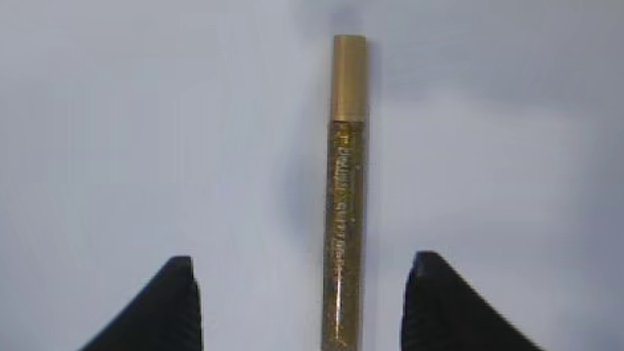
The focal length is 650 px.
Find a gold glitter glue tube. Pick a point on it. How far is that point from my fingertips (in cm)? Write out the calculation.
Where the fingertips would meet: pixel (298, 273), depth ≈ 12.1 cm
Gold glitter glue tube: pixel (347, 125), depth ≈ 24.4 cm
Forward = object depth - fingertip depth = 24.4 - 12.1 = 12.3 cm
Right of the fingertips ≈ 1.7 cm
Down from the fingertips ≈ -3.0 cm
Straight-line distance = √(forward² + right² + down²) = √(12.3² + 1.7² + (-3.0)²) = 12.8 cm
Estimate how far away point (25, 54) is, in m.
0.277
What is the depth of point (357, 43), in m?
0.247
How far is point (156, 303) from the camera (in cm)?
9.7
